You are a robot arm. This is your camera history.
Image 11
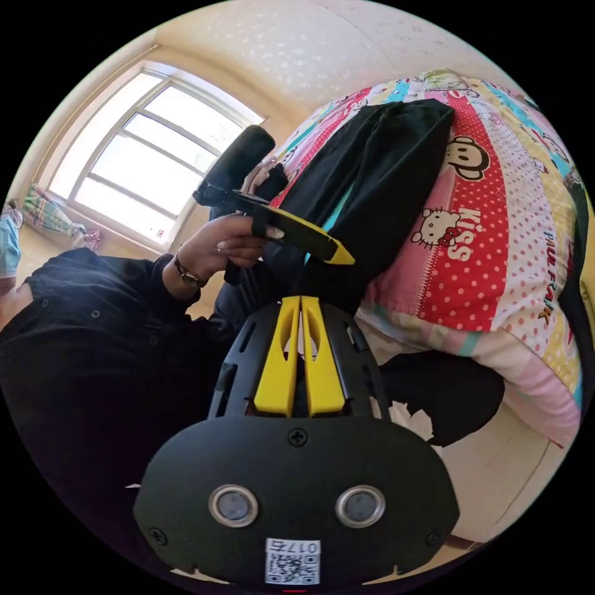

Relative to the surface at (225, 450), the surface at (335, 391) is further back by 2.4 centimeters.
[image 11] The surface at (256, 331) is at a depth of 8.9 centimeters.
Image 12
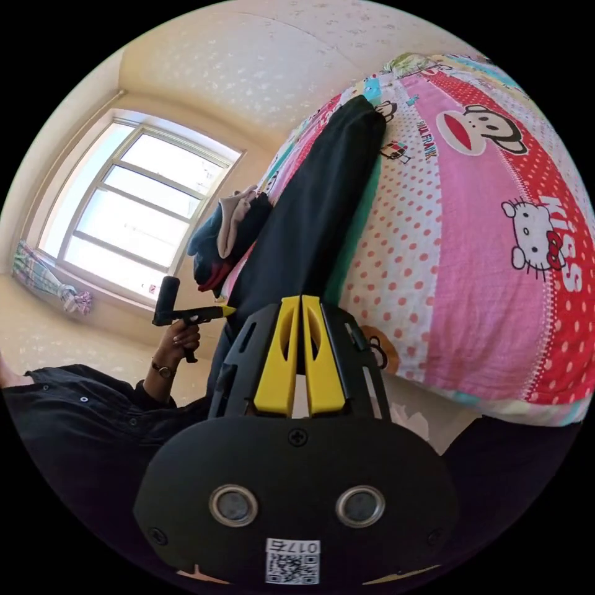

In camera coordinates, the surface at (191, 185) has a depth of 121.5 centimeters.
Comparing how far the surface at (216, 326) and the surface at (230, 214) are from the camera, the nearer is the surface at (230, 214).
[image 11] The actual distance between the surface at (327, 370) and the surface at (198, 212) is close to 162.2 centimeters.
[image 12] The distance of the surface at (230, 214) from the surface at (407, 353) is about 55.8 centimeters.
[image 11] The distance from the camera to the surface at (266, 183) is 56.1 centimeters.
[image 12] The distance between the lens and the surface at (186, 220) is 124.1 centimeters.
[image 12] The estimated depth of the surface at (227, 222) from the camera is 47.9 centimeters.
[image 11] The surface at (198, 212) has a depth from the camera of 119.9 centimeters.
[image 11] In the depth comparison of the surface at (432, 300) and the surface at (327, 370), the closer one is the surface at (327, 370).
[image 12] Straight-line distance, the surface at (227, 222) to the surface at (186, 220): 118.5 centimeters.
